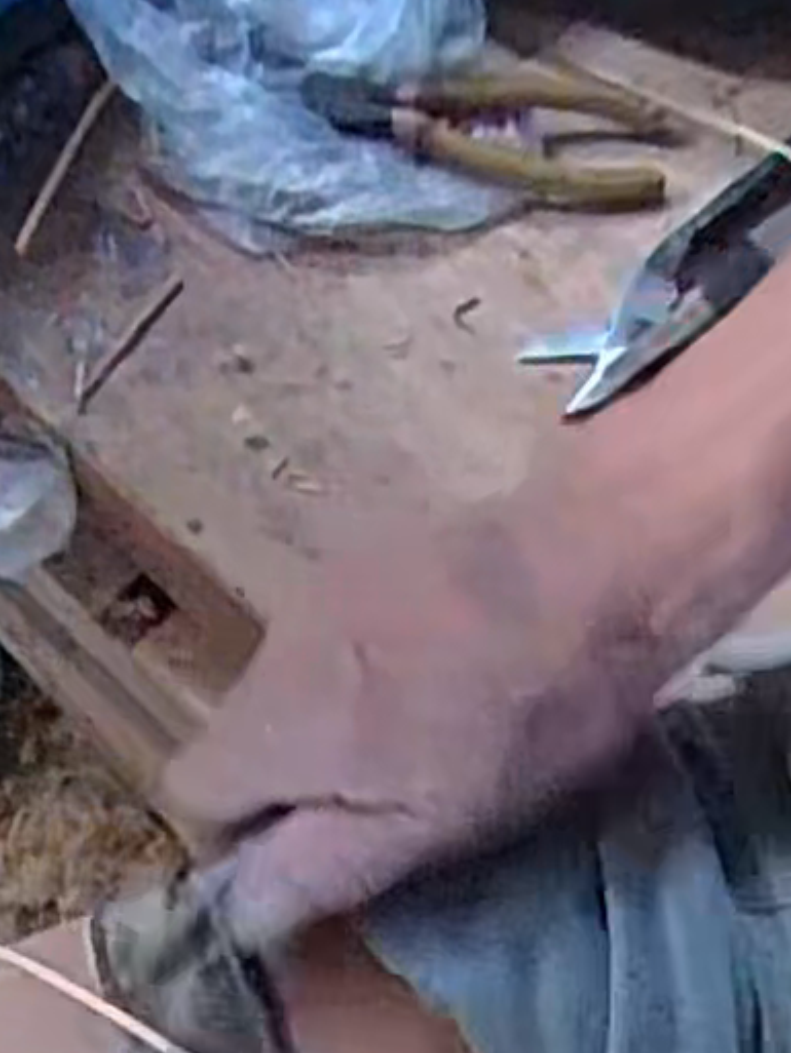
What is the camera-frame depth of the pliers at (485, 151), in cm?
59.1
